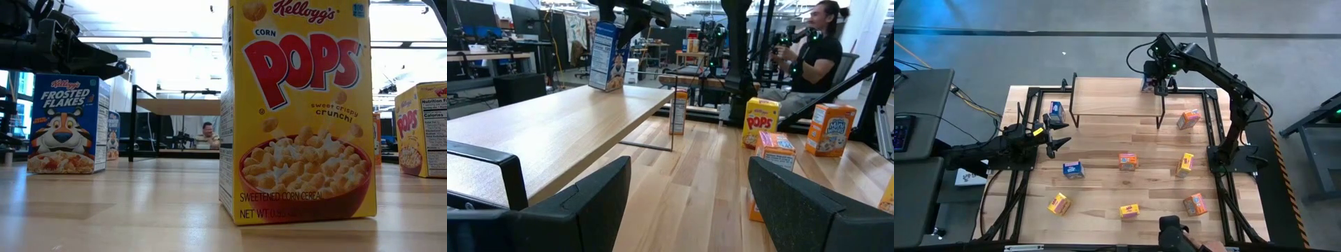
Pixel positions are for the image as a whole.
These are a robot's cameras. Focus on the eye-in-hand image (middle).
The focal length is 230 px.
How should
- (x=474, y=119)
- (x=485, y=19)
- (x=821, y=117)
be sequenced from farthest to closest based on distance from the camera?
(x=485, y=19), (x=821, y=117), (x=474, y=119)

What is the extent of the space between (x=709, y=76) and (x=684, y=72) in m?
0.27

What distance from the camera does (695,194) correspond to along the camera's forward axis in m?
0.40

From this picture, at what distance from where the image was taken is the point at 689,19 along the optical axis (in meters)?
4.70

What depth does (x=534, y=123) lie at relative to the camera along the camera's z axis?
270 mm

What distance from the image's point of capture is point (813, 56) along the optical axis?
5.627 feet

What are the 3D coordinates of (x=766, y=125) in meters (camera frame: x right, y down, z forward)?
(0.229, -0.006, 0.546)

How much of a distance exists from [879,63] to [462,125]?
0.87 m

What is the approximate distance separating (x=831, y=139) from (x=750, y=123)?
7.76 inches

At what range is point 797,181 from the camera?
77mm

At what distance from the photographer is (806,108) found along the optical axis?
67.7 cm

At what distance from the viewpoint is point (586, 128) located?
26.3 centimetres

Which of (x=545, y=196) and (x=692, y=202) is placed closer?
(x=545, y=196)

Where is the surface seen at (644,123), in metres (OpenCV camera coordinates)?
(-0.089, -0.014, 0.729)

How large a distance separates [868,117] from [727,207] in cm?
56.7

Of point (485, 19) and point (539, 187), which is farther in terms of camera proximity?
point (485, 19)

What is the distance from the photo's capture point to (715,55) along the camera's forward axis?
1895 mm
